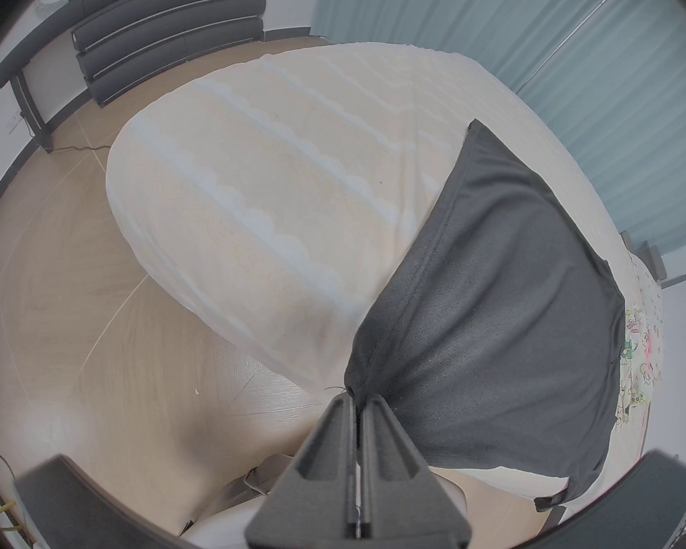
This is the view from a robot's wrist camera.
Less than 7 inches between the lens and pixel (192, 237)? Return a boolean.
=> true
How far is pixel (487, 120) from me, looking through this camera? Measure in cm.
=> 32.9 centimeters
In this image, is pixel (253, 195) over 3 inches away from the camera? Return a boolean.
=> true
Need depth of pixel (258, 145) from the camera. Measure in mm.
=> 153 millimeters
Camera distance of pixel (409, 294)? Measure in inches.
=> 5.1 inches
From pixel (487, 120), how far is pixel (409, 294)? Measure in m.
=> 0.463 meters
